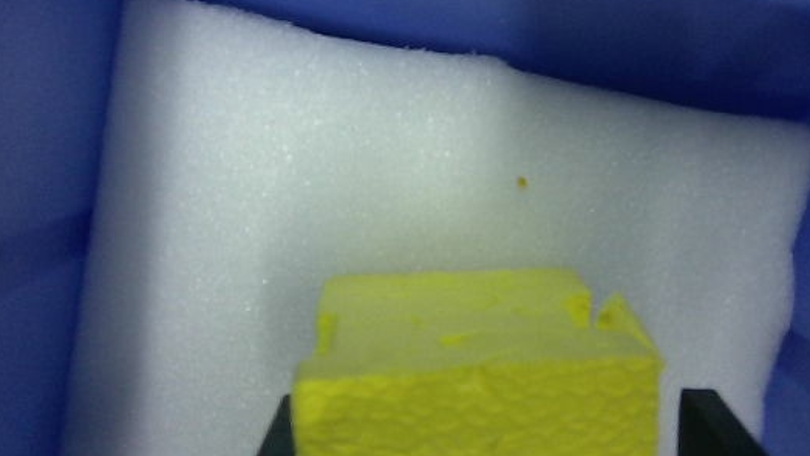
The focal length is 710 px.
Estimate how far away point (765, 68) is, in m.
0.167
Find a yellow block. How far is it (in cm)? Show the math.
Pixel: (464, 402)
Edge pixels: (292, 401), (657, 401)
Size in pixels = 657 − 292 = 365 px
True size ≈ 6.0 cm
Distance from the camera = focal length × true size ÷ size in pixels = 710 × 6.0 ÷ 365 = 11.7 cm
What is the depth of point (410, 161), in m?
0.176
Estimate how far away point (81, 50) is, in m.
0.153
